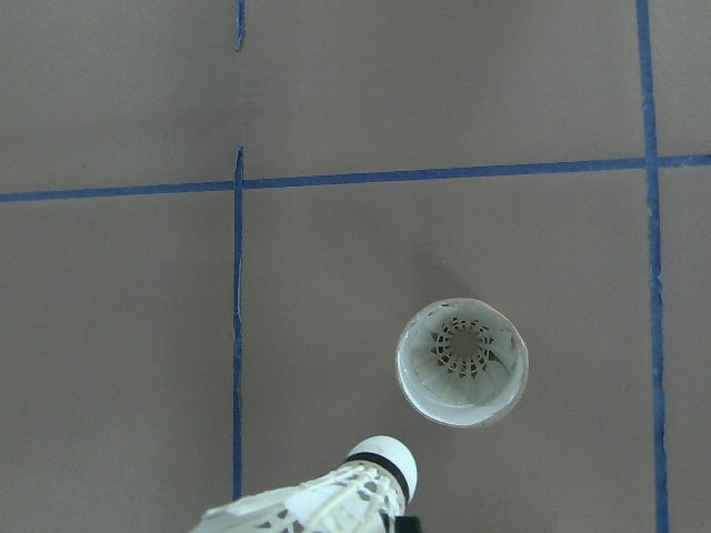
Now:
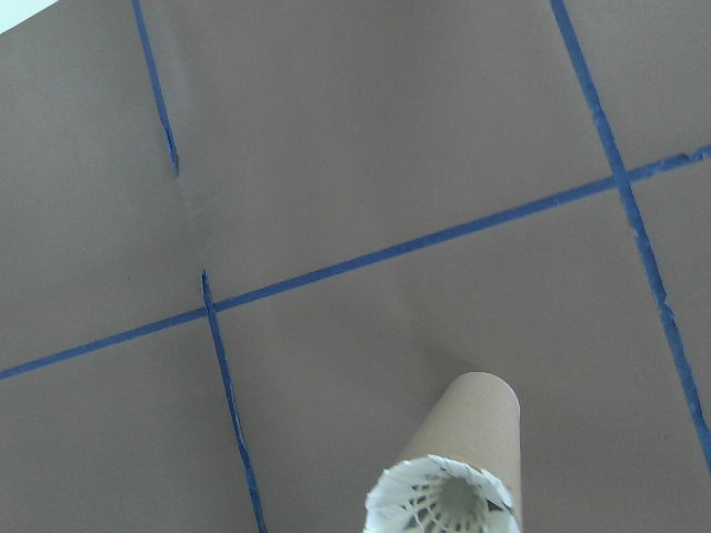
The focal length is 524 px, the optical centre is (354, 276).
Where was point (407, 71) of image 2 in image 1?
out of view
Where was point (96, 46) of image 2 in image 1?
out of view
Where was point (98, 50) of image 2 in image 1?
out of view
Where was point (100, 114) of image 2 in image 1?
out of view
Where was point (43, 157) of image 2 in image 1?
out of view
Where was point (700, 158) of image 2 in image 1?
out of view
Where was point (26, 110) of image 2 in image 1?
out of view
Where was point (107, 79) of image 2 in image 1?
out of view
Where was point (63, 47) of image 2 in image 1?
out of view
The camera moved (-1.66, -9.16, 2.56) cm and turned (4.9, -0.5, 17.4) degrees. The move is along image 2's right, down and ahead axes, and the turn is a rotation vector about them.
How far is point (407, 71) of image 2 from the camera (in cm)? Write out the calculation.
In image 1: out of view, so can't triangulate
Depth ≈ 45.5 cm
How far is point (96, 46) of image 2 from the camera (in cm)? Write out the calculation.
In image 1: out of view, so can't triangulate
Depth ≈ 55.1 cm
